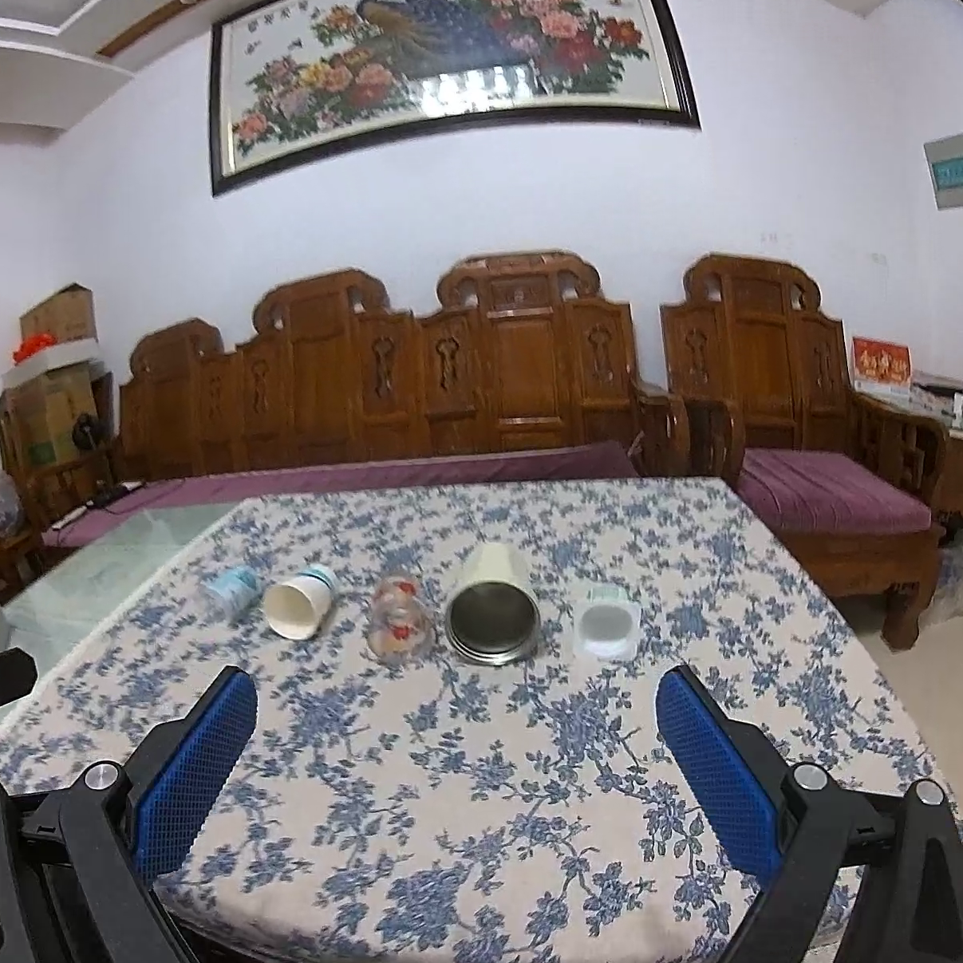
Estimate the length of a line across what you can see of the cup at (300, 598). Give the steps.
Physical size ≈ 6.4 cm
Edges: (290, 579), (318, 630)
Size in pixels = √((318 − 290)² + (630 − 579)²) = 58 px
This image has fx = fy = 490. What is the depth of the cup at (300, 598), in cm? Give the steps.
Depth = focal length × physical size / size in pixels = 490 × 6.4 / 58 = 54.1 cm
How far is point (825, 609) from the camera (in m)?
0.450
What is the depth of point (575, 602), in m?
0.547
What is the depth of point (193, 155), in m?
1.355
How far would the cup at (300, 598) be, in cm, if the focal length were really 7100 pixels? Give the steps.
Depth = focal length × physical size / size in pixels = 7100 × 6.4 / 58 = 783.4 cm
